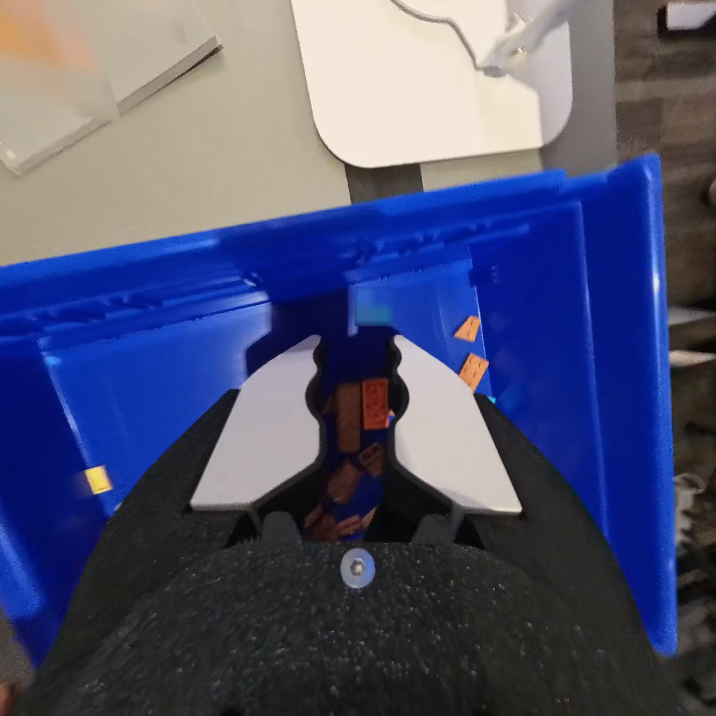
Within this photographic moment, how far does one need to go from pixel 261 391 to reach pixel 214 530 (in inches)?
1.65

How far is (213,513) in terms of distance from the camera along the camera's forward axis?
61 millimetres

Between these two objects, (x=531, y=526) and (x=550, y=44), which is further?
(x=550, y=44)

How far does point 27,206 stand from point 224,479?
0.201m

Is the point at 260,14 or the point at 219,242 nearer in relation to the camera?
the point at 219,242

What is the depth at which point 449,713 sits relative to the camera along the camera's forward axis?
0.037 m

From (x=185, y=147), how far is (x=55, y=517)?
0.680 feet

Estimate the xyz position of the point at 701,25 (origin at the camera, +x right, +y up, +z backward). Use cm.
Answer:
(120.4, 116.5, -105.3)

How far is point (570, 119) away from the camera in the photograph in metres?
0.200

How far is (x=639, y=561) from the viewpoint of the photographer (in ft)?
0.463

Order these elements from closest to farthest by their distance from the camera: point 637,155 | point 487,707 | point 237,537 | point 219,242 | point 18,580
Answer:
point 487,707, point 237,537, point 219,242, point 18,580, point 637,155

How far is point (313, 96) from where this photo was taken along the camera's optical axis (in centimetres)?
17.0

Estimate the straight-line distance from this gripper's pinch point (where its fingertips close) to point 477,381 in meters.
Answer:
0.109

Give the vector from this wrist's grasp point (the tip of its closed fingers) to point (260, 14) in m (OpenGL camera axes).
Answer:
(-0.053, 0.178, -0.019)

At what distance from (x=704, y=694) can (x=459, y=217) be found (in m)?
2.958

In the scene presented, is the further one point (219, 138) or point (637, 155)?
point (637, 155)

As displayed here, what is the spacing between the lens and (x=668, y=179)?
1123 millimetres

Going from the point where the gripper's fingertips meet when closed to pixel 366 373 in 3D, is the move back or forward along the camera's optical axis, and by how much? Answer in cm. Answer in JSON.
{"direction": "forward", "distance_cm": 5.4}

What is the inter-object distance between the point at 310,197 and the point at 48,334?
0.477ft

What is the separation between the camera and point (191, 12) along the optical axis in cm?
15.5

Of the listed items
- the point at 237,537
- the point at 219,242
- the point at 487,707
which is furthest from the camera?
the point at 219,242

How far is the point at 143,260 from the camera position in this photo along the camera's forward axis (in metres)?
0.082

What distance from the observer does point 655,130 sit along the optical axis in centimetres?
108.2

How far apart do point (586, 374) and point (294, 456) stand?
0.144m

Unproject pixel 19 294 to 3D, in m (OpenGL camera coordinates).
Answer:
(-0.094, 0.018, -0.083)

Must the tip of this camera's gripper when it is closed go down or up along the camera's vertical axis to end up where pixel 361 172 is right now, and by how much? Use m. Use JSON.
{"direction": "up", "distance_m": 0.105}

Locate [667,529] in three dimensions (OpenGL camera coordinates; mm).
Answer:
(131, -73, -127)
